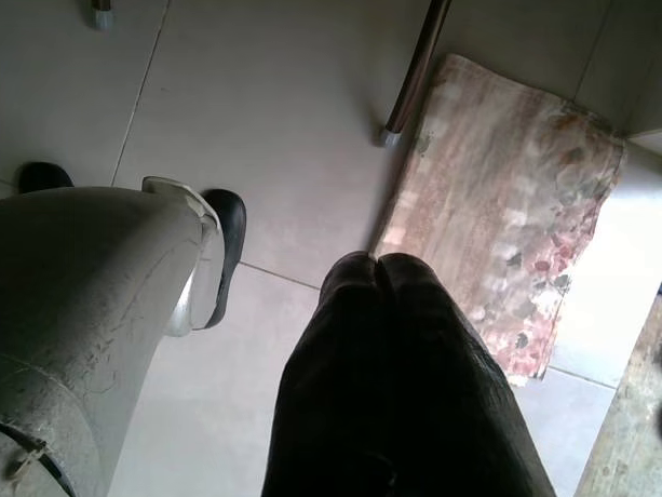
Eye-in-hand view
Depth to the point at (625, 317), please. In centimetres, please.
approximately 68.9 cm
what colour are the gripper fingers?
black or very dark
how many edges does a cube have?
12 edges
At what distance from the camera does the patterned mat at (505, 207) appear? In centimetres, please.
approximately 65.3 cm
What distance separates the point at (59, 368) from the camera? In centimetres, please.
approximately 10.4 cm
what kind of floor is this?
pale tiled floor
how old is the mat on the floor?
Can't tell the mat's age from a photo.
